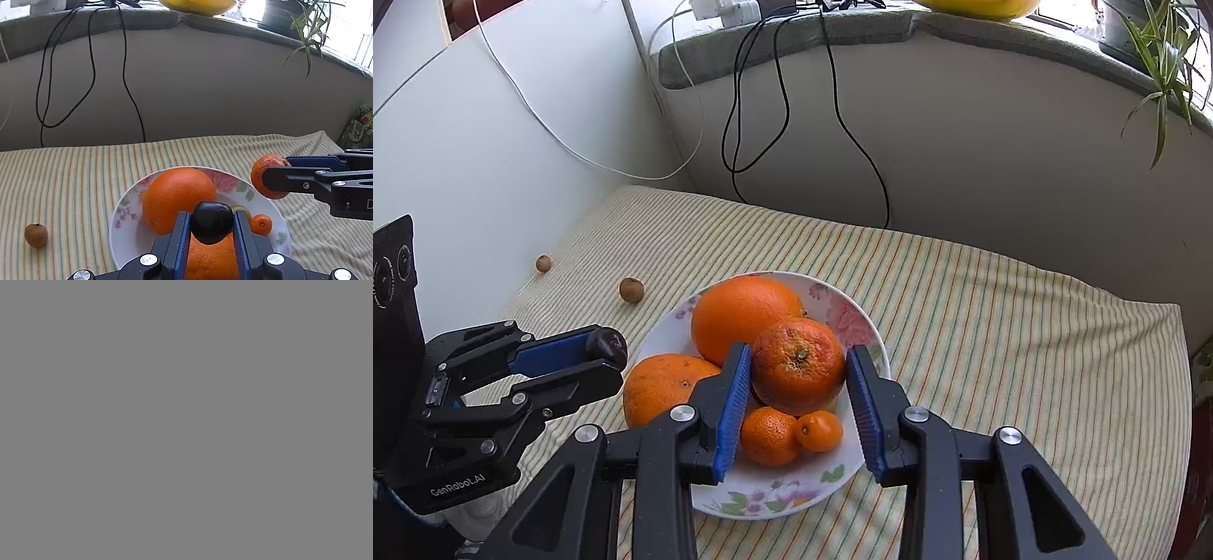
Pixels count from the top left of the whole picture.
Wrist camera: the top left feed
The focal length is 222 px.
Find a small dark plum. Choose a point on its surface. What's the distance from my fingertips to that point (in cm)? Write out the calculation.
Where the fingertips would meet: at (211, 216), depth ~ 13.1 cm
Small dark plum: at (212, 222), depth ~ 11.3 cm
Forward = object depth - fingertip depth = 11.3 - 13.1 = -1.8 cm
Right of the fingertips ~ 0.1 cm
Down from the fingertips ~ -0.2 cm
Straight-line distance = sqrt(forward**2 + right**2 + down**2) = sqrt((-1.8)**2 + 0.1**2 + (-0.2)**2) = 1.8 cm
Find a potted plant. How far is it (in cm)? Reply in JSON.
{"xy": [291, 9], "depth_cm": 41.9}
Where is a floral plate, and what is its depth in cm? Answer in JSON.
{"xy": [123, 215], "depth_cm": 20.0}
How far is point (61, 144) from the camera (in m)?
0.41
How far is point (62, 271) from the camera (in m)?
0.16
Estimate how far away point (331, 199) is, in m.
0.11
